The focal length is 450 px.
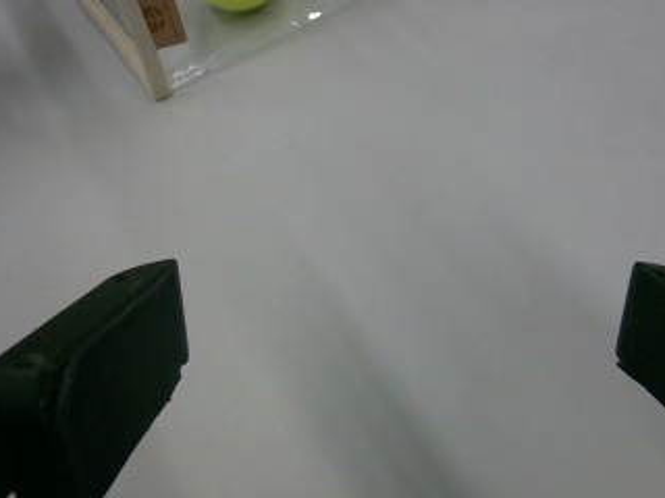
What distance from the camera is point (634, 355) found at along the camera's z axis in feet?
0.272

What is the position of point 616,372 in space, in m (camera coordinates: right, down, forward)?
(0.110, 0.048, 0.167)

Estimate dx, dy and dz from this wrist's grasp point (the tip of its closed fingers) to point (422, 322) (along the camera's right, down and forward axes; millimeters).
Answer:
(22, 25, 76)

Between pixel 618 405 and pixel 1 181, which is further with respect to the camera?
pixel 1 181

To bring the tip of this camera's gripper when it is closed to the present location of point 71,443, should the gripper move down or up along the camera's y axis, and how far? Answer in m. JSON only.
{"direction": "down", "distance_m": 0.018}

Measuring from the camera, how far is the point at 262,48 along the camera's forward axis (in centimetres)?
28.4

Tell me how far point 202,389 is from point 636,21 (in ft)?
1.026

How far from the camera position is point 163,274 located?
0.084 metres

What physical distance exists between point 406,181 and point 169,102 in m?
0.150

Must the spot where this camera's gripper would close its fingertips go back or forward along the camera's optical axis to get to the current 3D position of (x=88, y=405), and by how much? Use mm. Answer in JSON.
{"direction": "back", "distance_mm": 49}

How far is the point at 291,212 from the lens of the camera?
223mm

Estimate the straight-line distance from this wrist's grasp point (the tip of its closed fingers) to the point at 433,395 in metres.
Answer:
0.083

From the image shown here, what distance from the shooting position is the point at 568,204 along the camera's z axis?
205 millimetres

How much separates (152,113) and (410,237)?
0.170 m

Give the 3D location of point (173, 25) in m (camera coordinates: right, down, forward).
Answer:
(-0.084, -0.119, 0.246)

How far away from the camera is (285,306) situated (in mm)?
200

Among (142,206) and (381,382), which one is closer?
(381,382)

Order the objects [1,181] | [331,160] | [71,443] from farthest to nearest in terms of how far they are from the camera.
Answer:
[1,181], [331,160], [71,443]

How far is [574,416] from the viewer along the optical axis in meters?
0.163

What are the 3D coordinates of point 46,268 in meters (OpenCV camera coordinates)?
(-0.136, 0.010, 0.225)

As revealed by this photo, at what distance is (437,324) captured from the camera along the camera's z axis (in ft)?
0.611

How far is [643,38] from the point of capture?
250mm

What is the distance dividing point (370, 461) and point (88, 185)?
0.653 ft

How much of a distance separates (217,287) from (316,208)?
60 mm

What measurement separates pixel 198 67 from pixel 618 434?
28.8 centimetres

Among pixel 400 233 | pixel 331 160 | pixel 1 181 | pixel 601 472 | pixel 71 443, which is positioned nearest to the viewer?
pixel 71 443

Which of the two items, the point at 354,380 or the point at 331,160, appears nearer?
the point at 354,380
